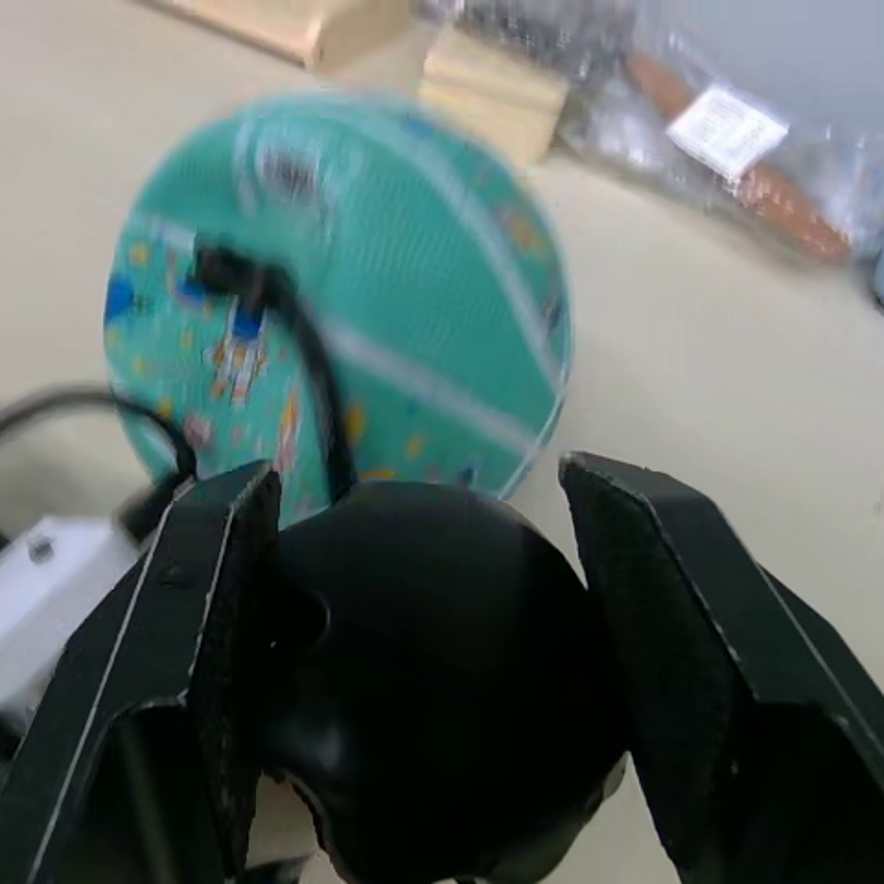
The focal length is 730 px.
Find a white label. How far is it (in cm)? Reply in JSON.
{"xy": [724, 129], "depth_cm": 47.9}
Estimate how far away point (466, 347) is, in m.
0.206
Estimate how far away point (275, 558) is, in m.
0.087
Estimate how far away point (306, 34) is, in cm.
55.8
